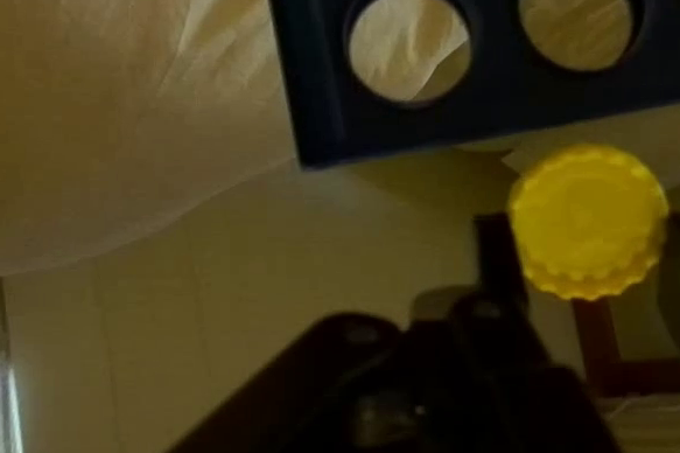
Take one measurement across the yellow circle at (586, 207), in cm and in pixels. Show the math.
True span ≈ 2.9 cm
Edge pixels: (570, 147), (611, 294)
Span in the image = √((611 - 570)² + (294 - 147)²) = 153 px
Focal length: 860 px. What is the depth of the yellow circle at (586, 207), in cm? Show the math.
Distance = focal length × true span / span in the image = 860 × 2.9 / 153 = 16.3 cm
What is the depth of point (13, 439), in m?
1.176
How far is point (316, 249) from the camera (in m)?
1.606
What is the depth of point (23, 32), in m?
0.399
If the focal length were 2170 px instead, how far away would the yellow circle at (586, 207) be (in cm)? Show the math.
Distance = focal length × true span / span in the image = 2170 × 2.9 / 153 = 41.1 cm
